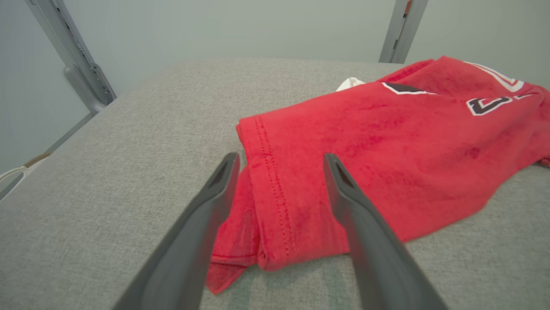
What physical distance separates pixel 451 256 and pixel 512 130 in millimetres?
142

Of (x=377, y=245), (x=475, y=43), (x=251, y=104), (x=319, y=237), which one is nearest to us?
(x=377, y=245)

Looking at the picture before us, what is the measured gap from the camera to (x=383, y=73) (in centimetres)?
31.1

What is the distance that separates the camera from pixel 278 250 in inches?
4.64

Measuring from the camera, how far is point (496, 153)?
172mm

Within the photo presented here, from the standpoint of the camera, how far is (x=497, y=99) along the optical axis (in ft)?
0.64

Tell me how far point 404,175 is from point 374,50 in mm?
583

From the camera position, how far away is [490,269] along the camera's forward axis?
0.12 meters

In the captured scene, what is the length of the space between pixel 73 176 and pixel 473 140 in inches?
14.06

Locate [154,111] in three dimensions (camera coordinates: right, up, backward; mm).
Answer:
(-151, 44, -256)

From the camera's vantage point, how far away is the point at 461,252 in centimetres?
13.2

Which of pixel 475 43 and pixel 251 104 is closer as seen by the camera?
pixel 251 104

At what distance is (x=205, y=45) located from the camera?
63.8 centimetres

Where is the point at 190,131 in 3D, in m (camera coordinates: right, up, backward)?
(-0.090, 0.017, -0.221)

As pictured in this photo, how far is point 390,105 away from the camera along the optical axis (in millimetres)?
183

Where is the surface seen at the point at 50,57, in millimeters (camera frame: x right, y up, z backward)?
(-673, 266, -577)

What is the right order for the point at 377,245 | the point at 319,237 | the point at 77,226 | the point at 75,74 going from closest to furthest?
the point at 377,245 < the point at 319,237 < the point at 77,226 < the point at 75,74

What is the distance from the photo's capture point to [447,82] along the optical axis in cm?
21.1

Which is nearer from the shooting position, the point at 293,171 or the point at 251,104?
the point at 293,171

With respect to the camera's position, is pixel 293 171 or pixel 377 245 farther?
pixel 293 171

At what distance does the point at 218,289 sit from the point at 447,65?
29.0cm

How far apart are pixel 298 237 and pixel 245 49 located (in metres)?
0.63

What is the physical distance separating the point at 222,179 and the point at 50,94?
851mm
